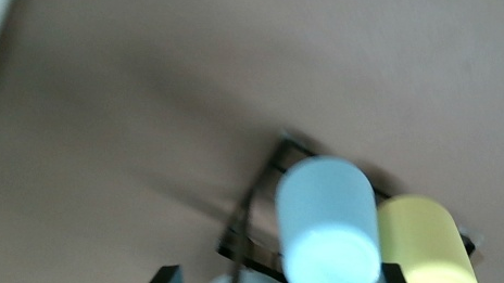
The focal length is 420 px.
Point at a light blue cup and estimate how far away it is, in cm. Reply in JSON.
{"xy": [325, 200], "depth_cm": 26.8}
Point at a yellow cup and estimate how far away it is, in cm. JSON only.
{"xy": [419, 235], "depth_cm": 28.9}
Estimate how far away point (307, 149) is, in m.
0.40
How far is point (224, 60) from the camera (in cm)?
37.3
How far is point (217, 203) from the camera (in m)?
0.41
